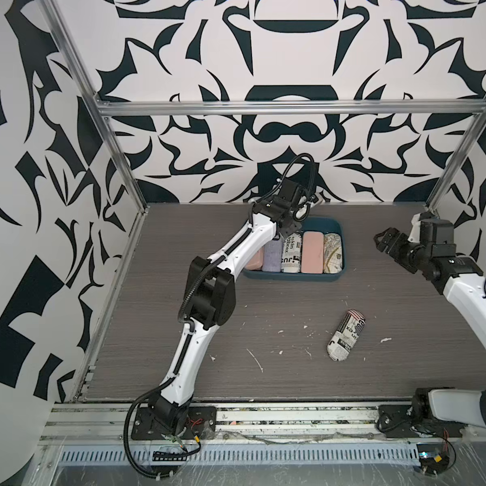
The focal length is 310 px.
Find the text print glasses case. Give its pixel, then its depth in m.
(290, 257), 0.984 m
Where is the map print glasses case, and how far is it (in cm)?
(333, 245), 101.5 cm
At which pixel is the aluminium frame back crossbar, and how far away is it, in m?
(103, 107), 0.931 m
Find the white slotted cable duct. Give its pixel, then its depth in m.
(272, 454), 0.718 m
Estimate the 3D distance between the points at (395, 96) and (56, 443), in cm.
130.1
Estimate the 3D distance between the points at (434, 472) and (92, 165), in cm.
121.9
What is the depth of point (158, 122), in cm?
99.6
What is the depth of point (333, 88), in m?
0.92
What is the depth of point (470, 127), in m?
1.01
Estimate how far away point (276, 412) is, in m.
0.78
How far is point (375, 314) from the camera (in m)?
0.94
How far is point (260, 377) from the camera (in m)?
0.83
